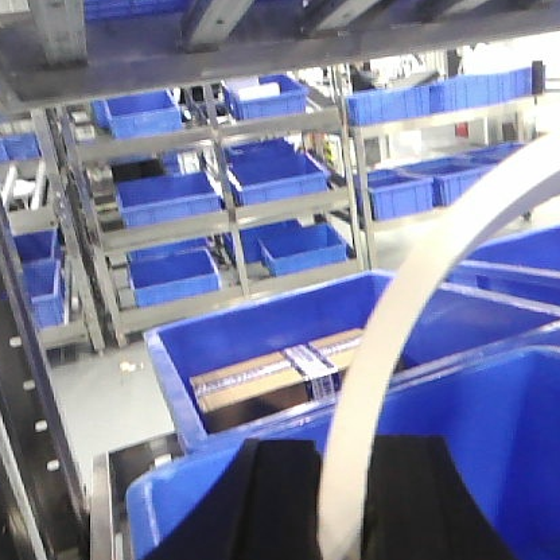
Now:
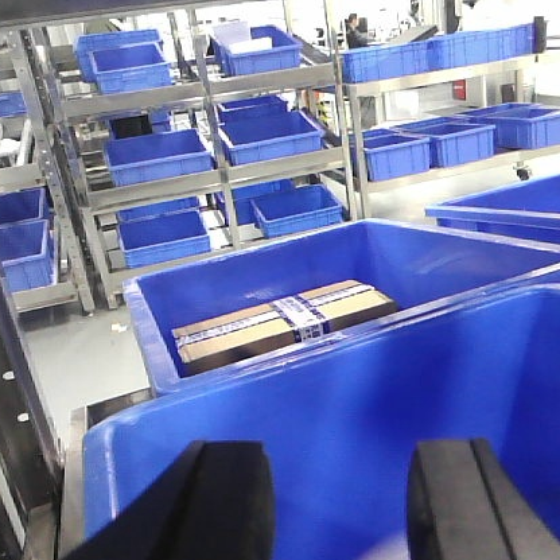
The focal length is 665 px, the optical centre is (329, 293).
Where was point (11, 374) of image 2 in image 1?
[44, 424]
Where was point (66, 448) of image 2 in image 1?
[91, 495]
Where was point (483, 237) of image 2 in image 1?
[482, 294]
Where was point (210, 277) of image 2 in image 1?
[226, 328]
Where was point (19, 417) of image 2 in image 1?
[49, 465]
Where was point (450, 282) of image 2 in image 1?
[452, 335]
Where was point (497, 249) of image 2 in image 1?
[493, 307]
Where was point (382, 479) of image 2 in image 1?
hidden
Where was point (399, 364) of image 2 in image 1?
[405, 421]
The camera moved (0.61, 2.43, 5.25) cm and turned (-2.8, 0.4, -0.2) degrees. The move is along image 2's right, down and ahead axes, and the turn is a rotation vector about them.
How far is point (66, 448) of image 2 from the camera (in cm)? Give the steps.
In image 1: (91, 495)
Lens distortion: small
Corrected for the turn = (91, 495) rotated by (2.8, -0.4, 0.2) degrees = (88, 460)
Disparity in x = 88 − 66 = 22 px
Pixels from centre = 88 − 329 = -241 px
Depth = (focal length × move right − pixels from centre × move ahead) / disparity = (665 × 0.61 − (-241) × 5.25) / 22 = (405.65 − (-1265.25)) / 22 = 1670.9 / 22 = 76.0 cm
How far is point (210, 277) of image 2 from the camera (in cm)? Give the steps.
In image 1: (226, 328)
Lens distortion: small
Corrected for the turn = (226, 328) rotated by (2.8, -0.4, 0.2) degrees = (221, 295)
Disparity in y = 295 − 277 = 18 px
Pixels from centre = 295 − 293 = 2 px
Depth = (focal length × move down − pixels from centre × move ahead) / disparity = (665 × 2.43 − 2 × 5.25) / 18 = (1615.95 − 10.5) / 18 = 1605.45 / 18 = 89.2 cm
